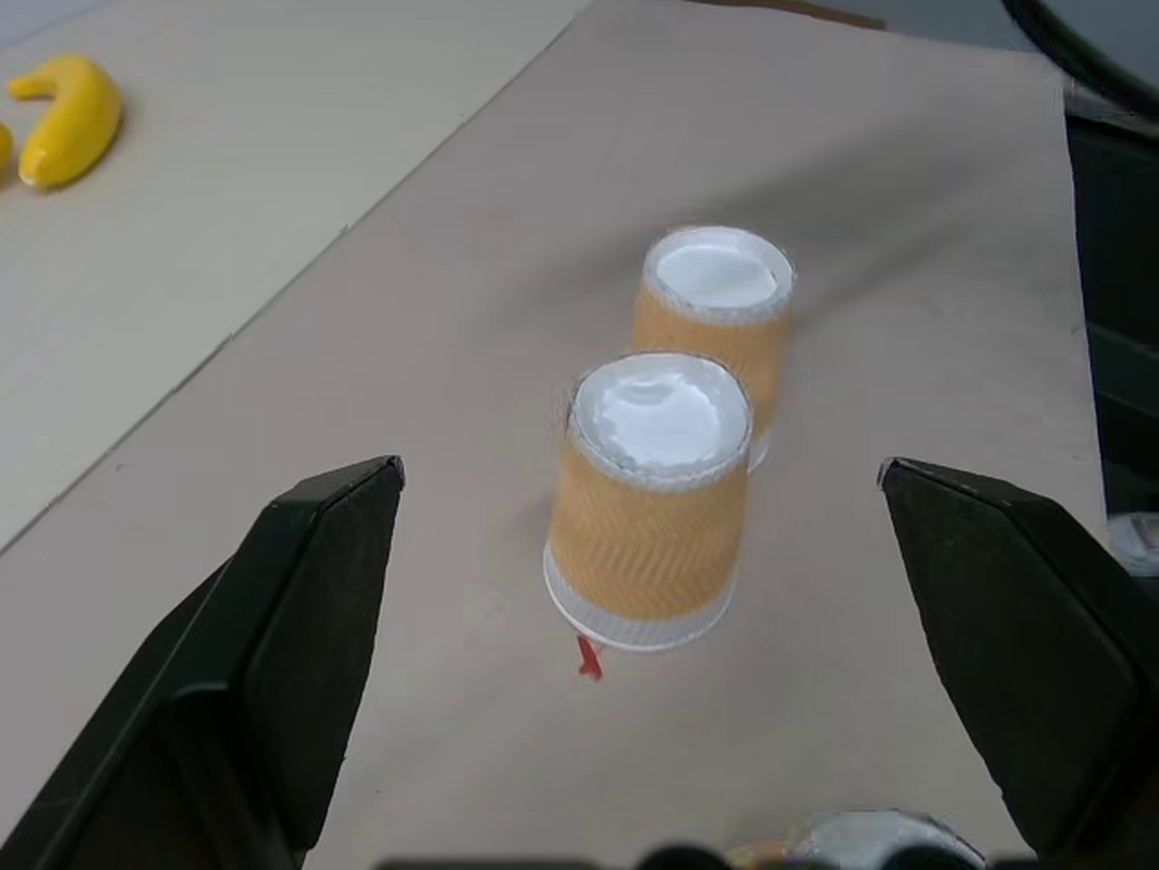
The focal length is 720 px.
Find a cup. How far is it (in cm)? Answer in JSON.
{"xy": [641, 548], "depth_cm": 21.0}
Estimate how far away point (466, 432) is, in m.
0.307
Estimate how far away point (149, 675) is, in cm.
6.1
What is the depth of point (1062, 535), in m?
0.073
